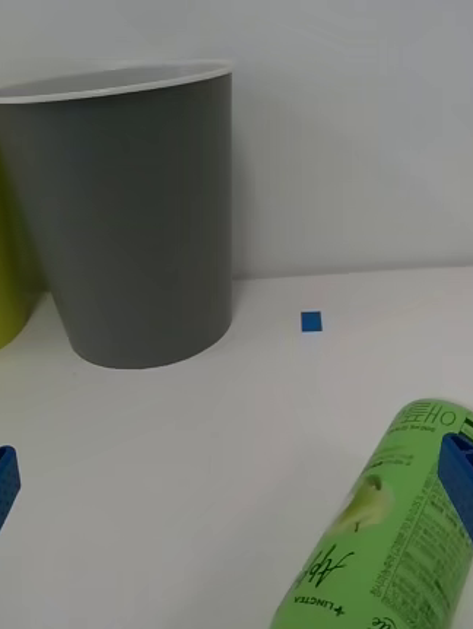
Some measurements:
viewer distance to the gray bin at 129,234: 0.429 m
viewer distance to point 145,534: 0.338 m
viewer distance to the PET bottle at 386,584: 0.229 m
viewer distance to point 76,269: 0.450 m
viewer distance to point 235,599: 0.297 m
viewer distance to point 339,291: 0.597 m
